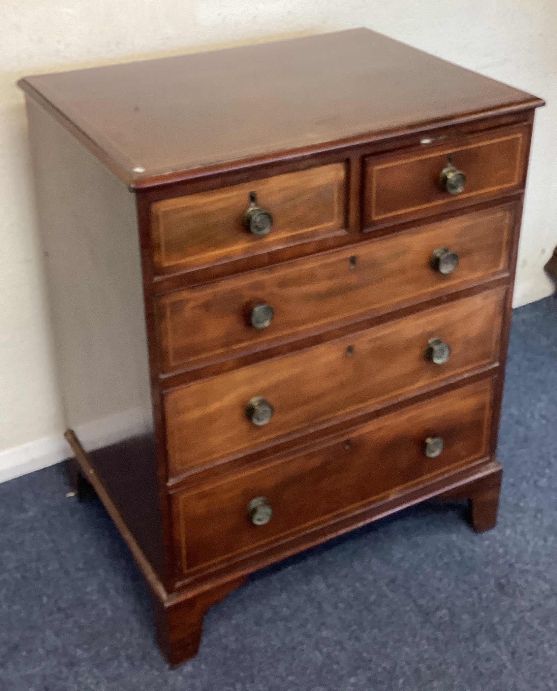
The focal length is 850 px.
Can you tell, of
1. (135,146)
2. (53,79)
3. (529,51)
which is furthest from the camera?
(529,51)

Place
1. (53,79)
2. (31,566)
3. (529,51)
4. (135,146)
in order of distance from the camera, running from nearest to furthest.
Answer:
(135,146), (53,79), (31,566), (529,51)

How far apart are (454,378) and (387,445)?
0.57ft

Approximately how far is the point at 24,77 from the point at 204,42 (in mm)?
378

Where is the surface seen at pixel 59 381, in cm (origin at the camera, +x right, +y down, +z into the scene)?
(-48, 8, 188)

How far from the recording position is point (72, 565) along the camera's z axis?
170 centimetres

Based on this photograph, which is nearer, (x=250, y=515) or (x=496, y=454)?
(x=250, y=515)

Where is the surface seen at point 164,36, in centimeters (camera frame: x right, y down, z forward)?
(-22, -59, 163)

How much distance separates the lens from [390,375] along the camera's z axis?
1.48 meters

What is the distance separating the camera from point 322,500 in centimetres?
153

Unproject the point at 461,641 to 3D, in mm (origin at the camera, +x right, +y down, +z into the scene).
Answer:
(333, 538, 1544)

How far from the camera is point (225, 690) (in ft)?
4.80

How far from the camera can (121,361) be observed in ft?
4.44

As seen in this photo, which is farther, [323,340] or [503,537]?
[503,537]

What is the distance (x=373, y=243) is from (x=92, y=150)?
1.46ft

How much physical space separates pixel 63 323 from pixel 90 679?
65cm

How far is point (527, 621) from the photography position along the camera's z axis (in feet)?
5.18

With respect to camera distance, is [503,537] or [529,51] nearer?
[503,537]

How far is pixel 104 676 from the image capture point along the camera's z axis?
4.88 feet

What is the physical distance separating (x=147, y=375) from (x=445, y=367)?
572mm

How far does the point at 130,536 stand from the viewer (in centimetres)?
157

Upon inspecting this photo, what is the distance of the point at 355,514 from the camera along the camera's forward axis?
1.59 metres

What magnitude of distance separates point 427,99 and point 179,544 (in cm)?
82
